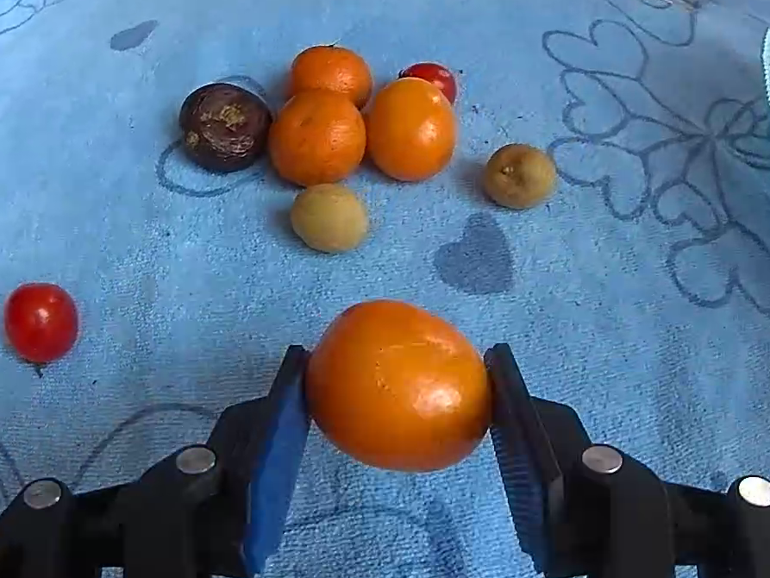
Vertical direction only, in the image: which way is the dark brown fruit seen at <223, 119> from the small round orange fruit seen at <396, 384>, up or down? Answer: Up
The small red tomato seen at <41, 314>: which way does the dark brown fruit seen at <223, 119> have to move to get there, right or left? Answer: Left
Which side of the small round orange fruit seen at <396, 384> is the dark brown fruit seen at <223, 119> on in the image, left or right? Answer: Left
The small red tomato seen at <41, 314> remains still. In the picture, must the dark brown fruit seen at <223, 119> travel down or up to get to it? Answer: Down
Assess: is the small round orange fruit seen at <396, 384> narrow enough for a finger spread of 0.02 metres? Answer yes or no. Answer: No
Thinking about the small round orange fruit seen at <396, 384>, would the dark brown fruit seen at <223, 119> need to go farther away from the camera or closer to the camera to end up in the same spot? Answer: Closer
